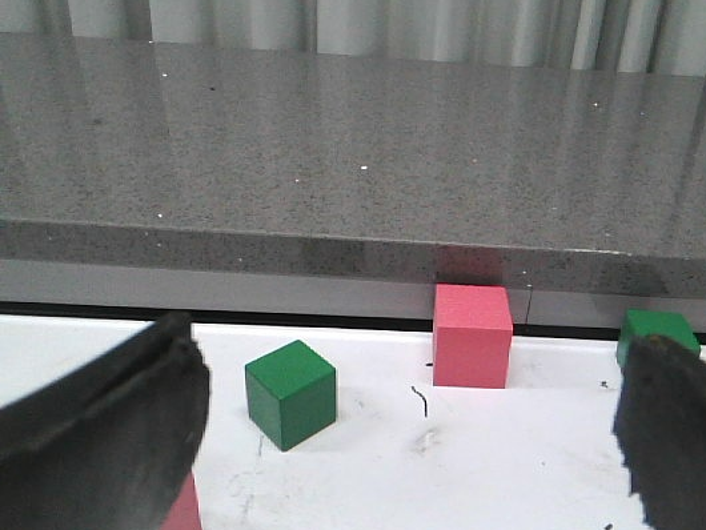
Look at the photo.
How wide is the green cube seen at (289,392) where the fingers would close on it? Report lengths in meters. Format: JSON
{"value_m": 0.072}

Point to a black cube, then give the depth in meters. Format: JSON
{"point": null, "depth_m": null}

